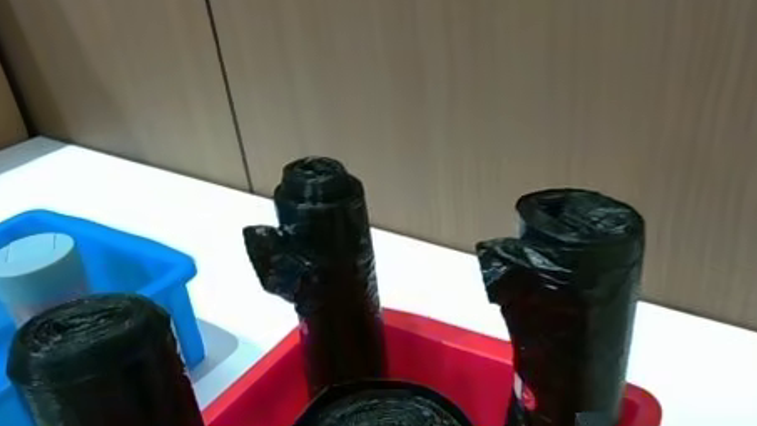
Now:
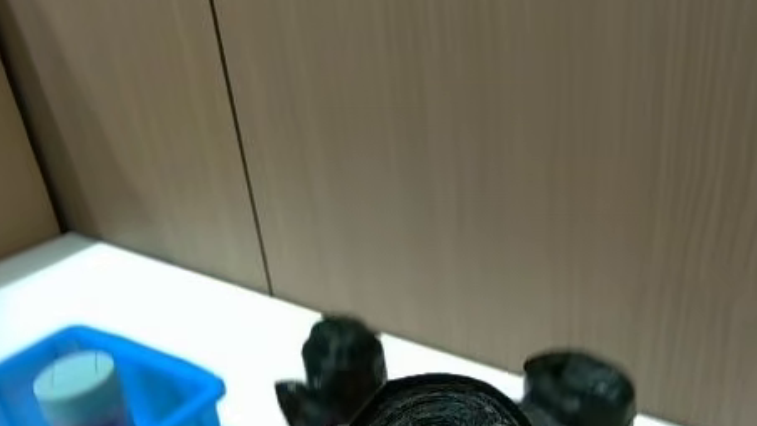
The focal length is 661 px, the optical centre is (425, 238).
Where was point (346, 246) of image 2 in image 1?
[329, 132]
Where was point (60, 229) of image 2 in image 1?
[28, 134]
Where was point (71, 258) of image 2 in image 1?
[37, 159]
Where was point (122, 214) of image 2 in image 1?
[94, 116]
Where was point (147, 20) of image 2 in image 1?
out of view
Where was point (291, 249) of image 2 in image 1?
[270, 140]
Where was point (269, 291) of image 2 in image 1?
[249, 188]
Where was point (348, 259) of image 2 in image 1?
[331, 147]
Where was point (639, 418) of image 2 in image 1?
[640, 305]
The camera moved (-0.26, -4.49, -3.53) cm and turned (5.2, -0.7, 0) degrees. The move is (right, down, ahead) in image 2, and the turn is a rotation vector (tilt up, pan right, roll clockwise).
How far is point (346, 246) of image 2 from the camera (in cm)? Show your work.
Match in image 1: (329, 132)
Lens distortion: small
Without the rotation = (329, 132) rotated by (-5.2, 0.7, 0) degrees = (338, 193)
Parallax in y = 193 - 246 = -53 px
Pixels from centre = 193 - 238 = -45 px
Depth = (focal length * move down - pixels from centre * move ahead) / parallax = (661 * (-4.49) - (-45) * (-3.53)) / (-53) = (-2967.89 - 158.85) / (-53) = -3126.74 / (-53) = 59.0 cm
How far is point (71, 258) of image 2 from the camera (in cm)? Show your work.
Match in image 1: (37, 159)
Lens distortion: small
Without the rotation = (37, 159) rotated by (-5.2, 0.7, 0) degrees = (50, 220)
Parallax in y = 220 - 258 = -38 px
Pixels from centre = 220 - 238 = -18 px
Depth = (focal length * move down - pixels from centre * move ahead) / parallax = (661 * (-4.49) - (-18) * (-3.53)) / (-38) = (-2967.89 - 63.54) / (-38) = -3031.43 / (-38) = 79.8 cm
